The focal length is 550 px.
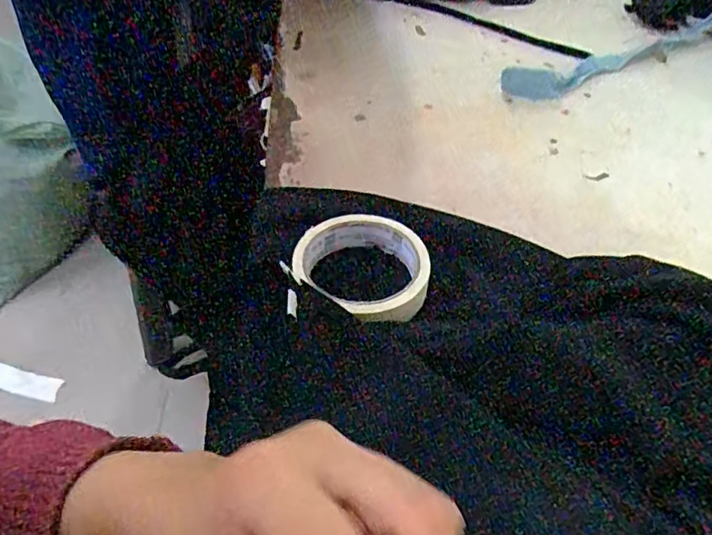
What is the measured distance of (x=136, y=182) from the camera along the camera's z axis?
3.693ft

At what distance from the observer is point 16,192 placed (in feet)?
4.060

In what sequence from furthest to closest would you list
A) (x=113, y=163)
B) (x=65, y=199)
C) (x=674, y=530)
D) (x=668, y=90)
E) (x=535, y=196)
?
(x=65, y=199) → (x=113, y=163) → (x=668, y=90) → (x=535, y=196) → (x=674, y=530)

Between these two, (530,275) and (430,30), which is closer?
(530,275)

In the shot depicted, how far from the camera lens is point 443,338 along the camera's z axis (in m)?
0.363

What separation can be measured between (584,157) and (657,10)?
0.353 meters

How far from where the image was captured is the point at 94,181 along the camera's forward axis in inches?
45.98

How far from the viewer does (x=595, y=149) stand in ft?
1.734

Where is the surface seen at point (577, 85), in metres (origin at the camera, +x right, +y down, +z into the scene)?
(0.242, -0.199, 0.599)

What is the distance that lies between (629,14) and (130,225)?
99.3 cm

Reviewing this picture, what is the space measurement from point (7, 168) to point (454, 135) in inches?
43.01

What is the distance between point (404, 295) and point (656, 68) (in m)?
0.481

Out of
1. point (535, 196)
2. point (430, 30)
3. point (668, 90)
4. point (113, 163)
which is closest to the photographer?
point (535, 196)

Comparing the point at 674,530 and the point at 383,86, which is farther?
the point at 383,86

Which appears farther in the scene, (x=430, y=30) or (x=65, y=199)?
(x=65, y=199)

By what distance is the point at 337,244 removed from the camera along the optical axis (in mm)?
416

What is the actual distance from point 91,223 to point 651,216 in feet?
3.759

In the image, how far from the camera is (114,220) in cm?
118.8

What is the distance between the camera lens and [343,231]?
0.410 metres

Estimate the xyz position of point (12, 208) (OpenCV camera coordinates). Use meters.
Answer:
(-0.775, -0.132, 1.257)

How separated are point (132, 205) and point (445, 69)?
2.610 ft

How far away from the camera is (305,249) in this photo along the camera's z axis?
39.5 centimetres

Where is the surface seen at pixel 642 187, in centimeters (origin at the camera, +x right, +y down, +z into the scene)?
(25.7, -7.2, 49.1)
